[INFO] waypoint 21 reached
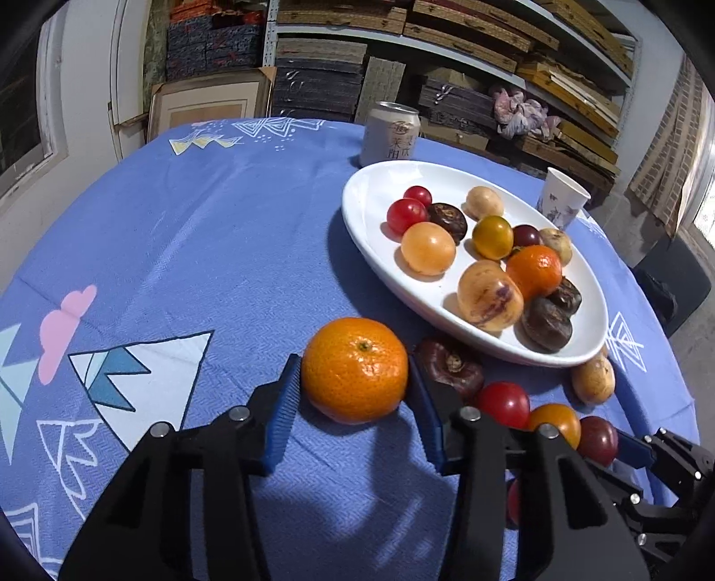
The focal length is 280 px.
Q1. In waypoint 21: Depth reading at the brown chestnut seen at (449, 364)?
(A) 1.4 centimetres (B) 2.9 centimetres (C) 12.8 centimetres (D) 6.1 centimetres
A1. (C) 12.8 centimetres

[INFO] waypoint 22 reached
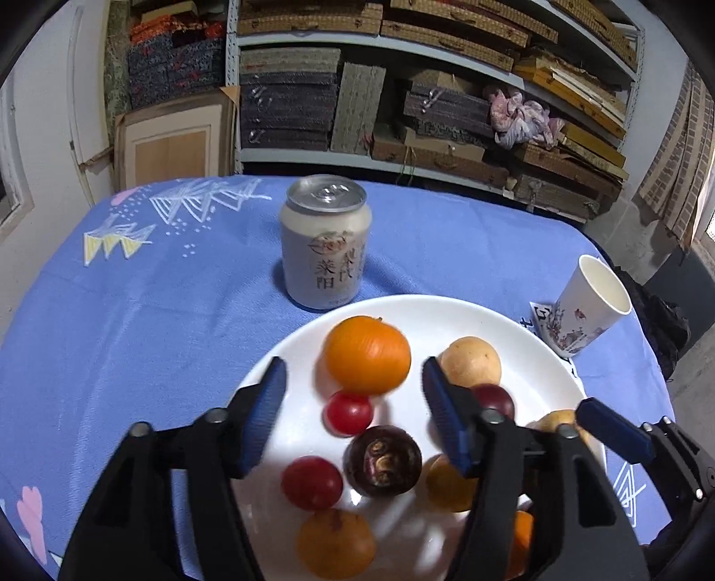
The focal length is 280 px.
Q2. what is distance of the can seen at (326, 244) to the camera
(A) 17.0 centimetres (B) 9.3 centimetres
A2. (A) 17.0 centimetres

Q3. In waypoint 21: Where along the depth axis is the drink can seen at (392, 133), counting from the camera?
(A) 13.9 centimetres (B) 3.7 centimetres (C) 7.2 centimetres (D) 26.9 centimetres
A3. (D) 26.9 centimetres

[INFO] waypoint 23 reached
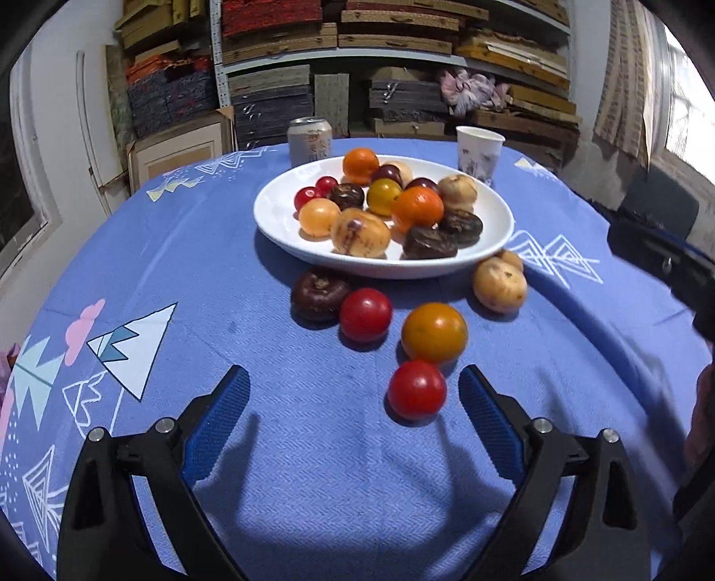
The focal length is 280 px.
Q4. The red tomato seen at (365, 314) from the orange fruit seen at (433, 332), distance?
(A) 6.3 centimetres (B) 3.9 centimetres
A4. (B) 3.9 centimetres

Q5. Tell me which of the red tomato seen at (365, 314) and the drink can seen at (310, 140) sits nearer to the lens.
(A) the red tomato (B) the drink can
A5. (A) the red tomato

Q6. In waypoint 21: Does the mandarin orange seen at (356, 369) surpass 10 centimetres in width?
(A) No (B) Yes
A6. (A) No

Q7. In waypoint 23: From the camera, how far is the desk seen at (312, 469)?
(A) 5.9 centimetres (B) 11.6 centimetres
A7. (B) 11.6 centimetres

